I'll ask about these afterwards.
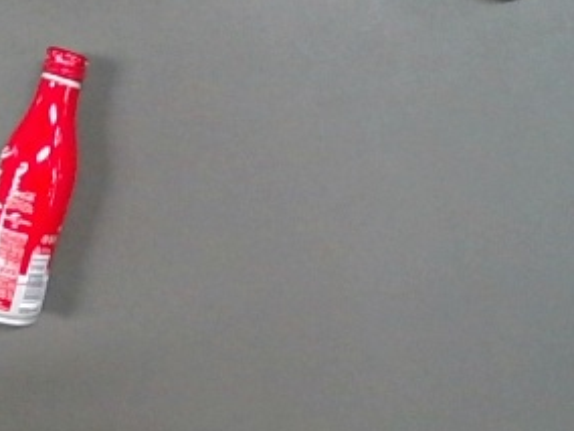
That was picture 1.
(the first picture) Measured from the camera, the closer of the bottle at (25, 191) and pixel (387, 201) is the bottle at (25, 191).
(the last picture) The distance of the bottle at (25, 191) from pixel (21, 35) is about 12 centimetres.
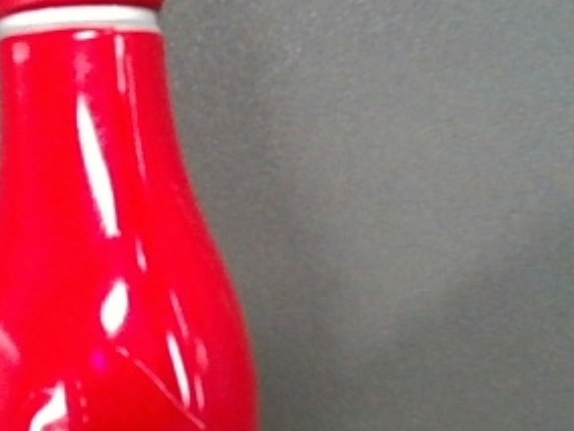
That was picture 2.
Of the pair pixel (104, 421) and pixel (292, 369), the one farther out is pixel (292, 369).
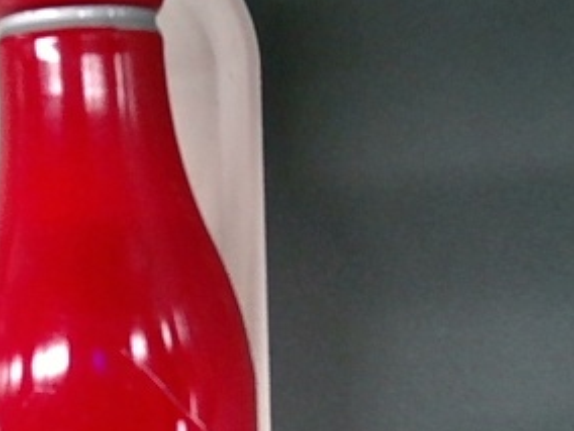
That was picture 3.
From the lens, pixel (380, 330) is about 20 centimetres away.
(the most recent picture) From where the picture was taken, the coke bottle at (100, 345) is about 11 centimetres away.
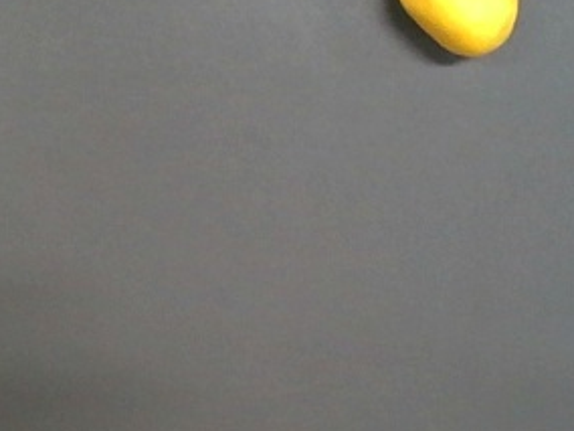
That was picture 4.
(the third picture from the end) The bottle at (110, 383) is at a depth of 11 centimetres.
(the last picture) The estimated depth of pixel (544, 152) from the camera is 57 centimetres.
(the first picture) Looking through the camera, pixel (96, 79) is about 54 centimetres away.
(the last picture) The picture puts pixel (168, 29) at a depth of 50 centimetres.
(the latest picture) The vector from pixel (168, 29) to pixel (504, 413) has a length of 36 centimetres.
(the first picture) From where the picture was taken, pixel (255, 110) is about 56 centimetres away.
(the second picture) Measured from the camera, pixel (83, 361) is 11 centimetres away.
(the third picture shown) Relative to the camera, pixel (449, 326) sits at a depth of 20 centimetres.
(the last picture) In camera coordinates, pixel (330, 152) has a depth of 54 centimetres.
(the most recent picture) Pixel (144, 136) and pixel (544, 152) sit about 27 centimetres from each other.
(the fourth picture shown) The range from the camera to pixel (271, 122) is 53 centimetres.
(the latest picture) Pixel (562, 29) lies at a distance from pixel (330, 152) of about 17 centimetres.
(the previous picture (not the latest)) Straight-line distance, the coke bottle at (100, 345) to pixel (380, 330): 10 centimetres.
